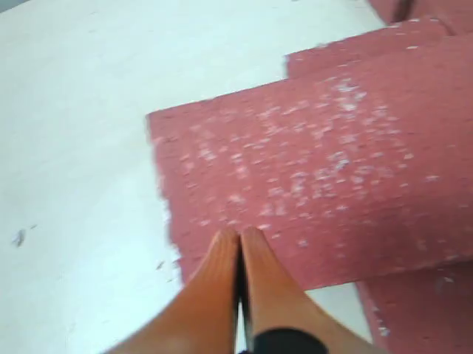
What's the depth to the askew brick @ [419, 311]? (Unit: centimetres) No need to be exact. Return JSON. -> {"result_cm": 21}
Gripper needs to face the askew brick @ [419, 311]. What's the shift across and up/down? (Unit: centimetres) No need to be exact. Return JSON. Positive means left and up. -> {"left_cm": -11, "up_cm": -9}
